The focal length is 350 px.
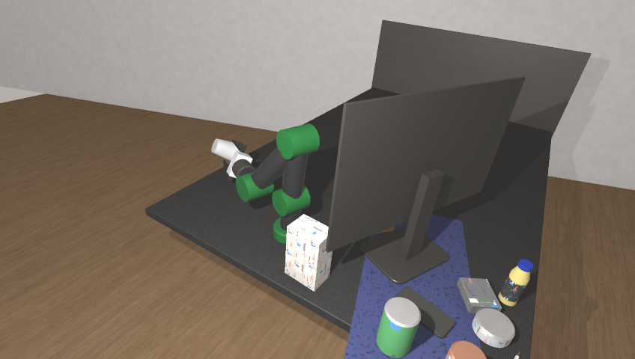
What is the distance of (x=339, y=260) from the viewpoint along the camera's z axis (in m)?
0.981

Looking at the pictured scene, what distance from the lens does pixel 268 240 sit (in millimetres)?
1028

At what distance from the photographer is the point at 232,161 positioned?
111.3cm

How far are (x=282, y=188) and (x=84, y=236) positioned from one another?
1782 mm

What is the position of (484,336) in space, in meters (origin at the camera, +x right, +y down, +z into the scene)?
(0.372, 0.349, 0.785)

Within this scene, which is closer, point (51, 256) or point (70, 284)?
point (70, 284)

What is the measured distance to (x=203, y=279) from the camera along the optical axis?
1.923 meters

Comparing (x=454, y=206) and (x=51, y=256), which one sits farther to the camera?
(x=51, y=256)

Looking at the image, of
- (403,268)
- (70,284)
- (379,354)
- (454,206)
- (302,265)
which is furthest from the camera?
(70,284)

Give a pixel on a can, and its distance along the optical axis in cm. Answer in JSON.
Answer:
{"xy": [397, 327], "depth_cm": 69.5}

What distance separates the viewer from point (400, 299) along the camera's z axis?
74.3 cm

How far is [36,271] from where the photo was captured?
187.6cm

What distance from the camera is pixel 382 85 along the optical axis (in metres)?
2.370

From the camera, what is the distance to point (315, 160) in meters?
1.462

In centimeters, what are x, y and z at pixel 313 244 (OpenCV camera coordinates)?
(-0.9, 14.9, 81.1)

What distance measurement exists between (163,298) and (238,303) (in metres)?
0.381

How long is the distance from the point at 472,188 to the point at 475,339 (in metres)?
0.432

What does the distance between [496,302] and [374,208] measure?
0.383m

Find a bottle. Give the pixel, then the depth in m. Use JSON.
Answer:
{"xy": [516, 283], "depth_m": 0.856}

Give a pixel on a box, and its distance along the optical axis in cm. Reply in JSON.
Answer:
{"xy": [308, 252], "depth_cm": 83.4}
